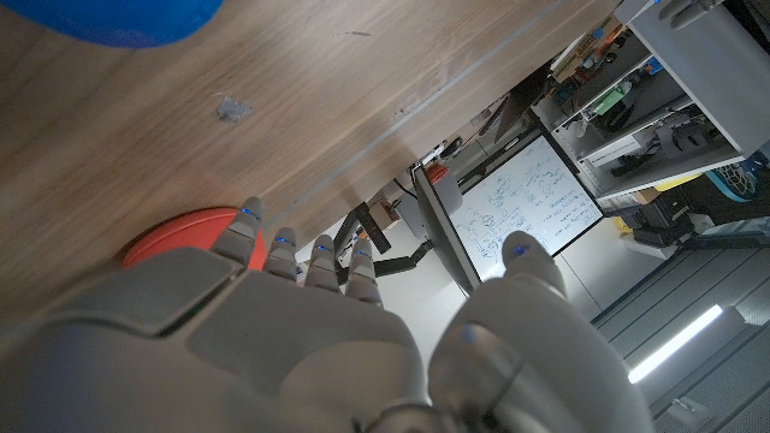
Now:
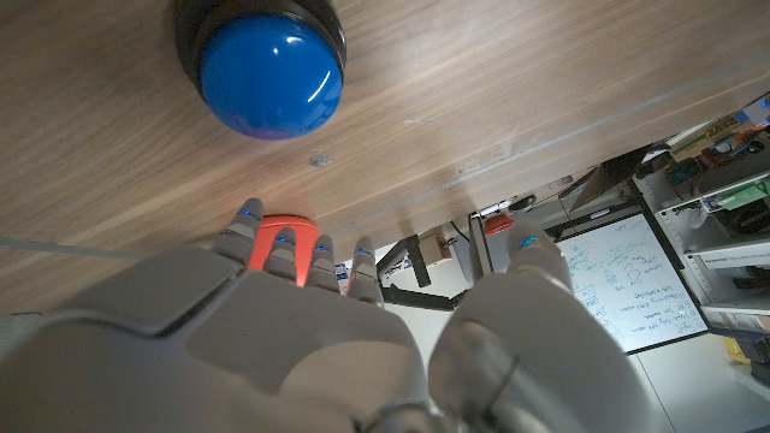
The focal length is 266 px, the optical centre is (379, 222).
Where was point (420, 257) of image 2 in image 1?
[374, 224]
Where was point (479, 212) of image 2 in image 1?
[419, 162]
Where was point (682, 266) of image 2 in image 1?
[578, 171]
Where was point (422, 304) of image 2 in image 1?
[387, 271]
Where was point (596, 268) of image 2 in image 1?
[518, 192]
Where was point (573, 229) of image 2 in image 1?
[493, 163]
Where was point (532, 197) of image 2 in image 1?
[459, 140]
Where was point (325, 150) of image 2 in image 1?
[235, 93]
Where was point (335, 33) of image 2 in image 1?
out of view
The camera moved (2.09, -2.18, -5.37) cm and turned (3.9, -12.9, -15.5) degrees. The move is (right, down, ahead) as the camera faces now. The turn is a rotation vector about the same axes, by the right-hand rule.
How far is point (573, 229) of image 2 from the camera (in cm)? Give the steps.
Same point in image 1: (493, 163)
Lens distortion: small
Corrected for the turn = (493, 163) rotated by (-3.9, 12.9, 15.5) degrees = (582, 220)
Parallax in x = 582 - 573 = 9 px, too small to triangulate
Depth by eye ≈ 180.1 cm
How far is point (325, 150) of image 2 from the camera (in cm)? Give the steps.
Same point in image 1: (235, 93)
Lens distortion: small, but non-square pixels can throw off triangulation
Depth by eye ≈ 25.4 cm
